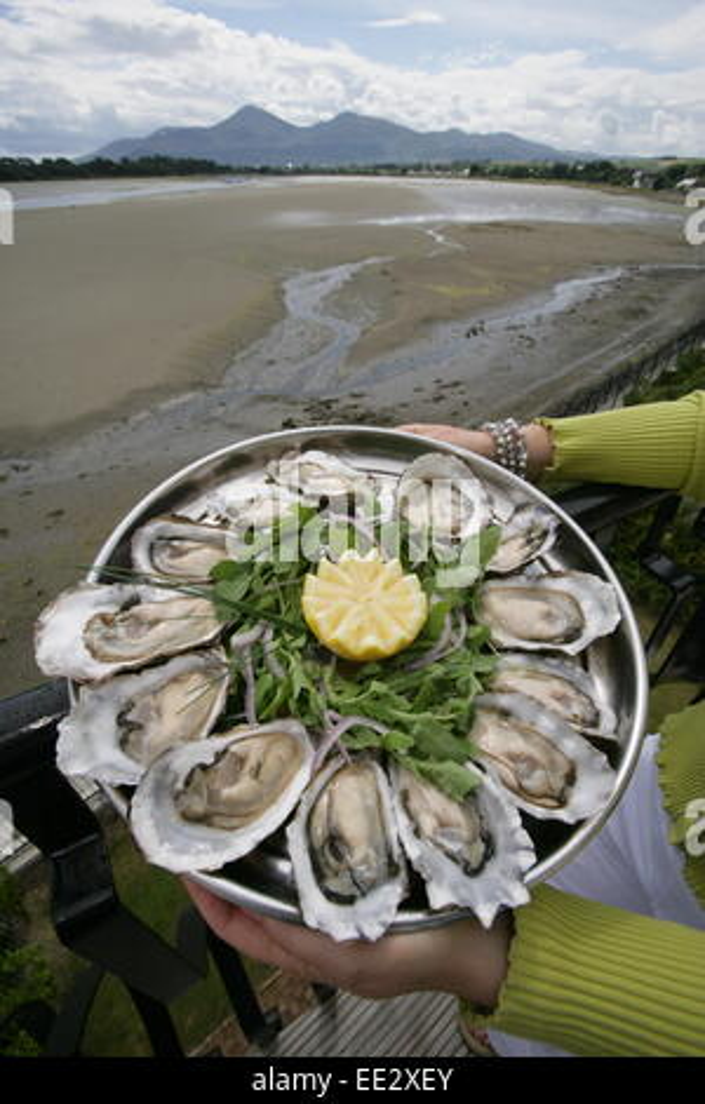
- measured depth of the lemon half at pixel column 363, row 607 (centimeters): 40.1
- viewer distance to the raw oyster at pixel column 219, row 795 (centimeters): 38.4
- more distant: the spot at column 313, row 701 or the spot at column 175, row 499: spot at column 175, row 499
